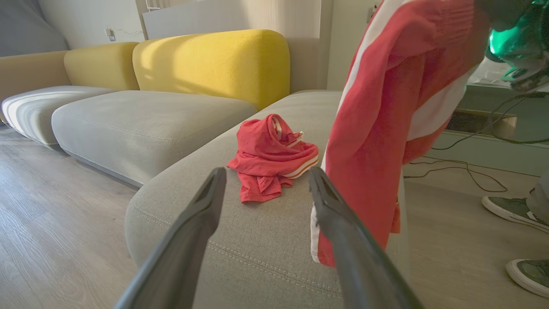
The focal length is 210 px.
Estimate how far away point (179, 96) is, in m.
1.134
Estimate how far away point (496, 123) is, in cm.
98.8
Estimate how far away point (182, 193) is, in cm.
41.3
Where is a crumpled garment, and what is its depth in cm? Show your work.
Pixel: (266, 149)
Endpoints: (238, 130), (290, 186)
Size in the image = √((290 − 238)² + (186 − 130)²) = 76 px
Actual size ≈ 14.5 cm
Distance from the camera = focal length × actual size / size in the image = 210 × 14.5 / 76 = 40.1 cm
